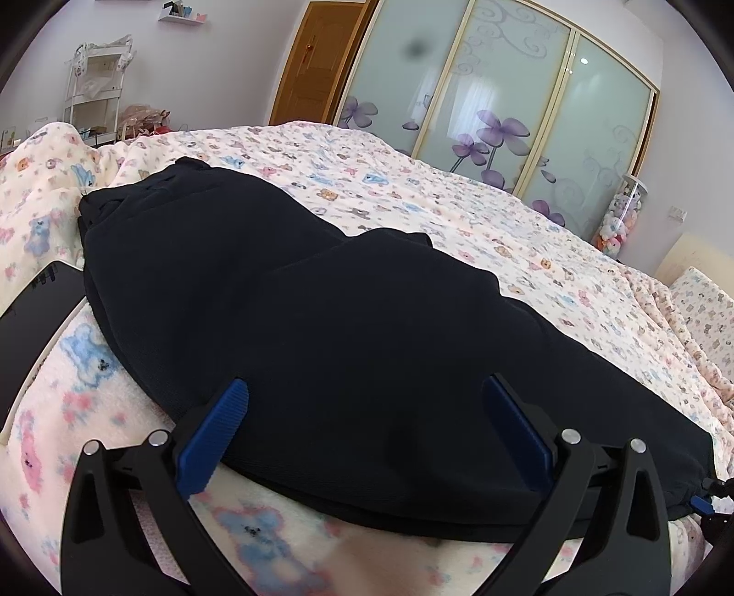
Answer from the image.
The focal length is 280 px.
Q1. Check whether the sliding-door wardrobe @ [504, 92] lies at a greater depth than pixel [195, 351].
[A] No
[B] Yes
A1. B

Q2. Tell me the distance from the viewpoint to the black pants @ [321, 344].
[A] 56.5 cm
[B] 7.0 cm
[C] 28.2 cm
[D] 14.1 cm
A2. D

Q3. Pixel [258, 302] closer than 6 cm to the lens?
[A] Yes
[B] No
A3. B

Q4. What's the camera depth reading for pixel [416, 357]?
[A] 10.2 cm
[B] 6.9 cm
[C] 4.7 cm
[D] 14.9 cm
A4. D

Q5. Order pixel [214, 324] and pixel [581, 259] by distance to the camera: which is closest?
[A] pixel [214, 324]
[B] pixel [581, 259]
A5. A

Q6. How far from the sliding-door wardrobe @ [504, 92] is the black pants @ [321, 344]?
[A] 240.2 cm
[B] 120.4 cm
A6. A

